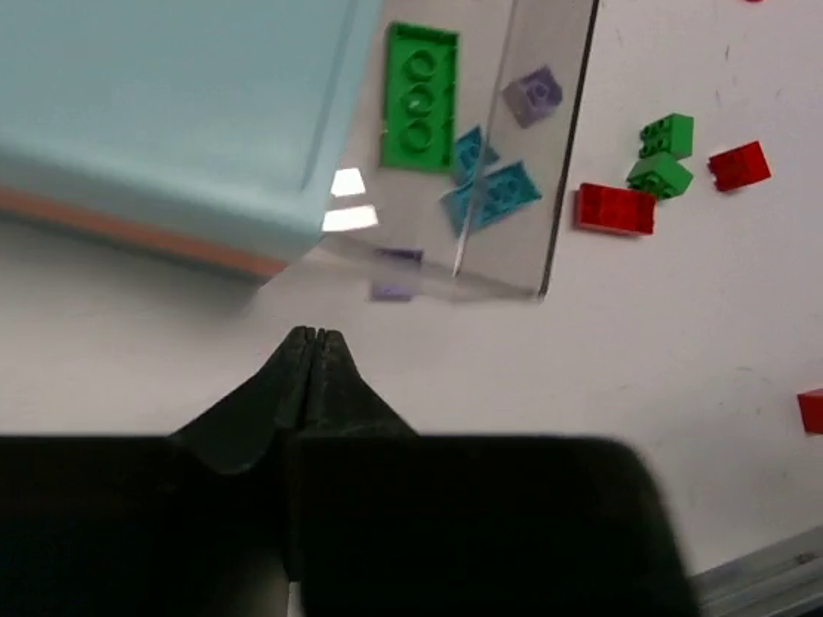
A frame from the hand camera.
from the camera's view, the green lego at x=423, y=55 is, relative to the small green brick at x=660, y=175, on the left.
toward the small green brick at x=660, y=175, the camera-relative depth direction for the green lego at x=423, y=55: farther
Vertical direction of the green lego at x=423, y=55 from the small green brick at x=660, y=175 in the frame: up
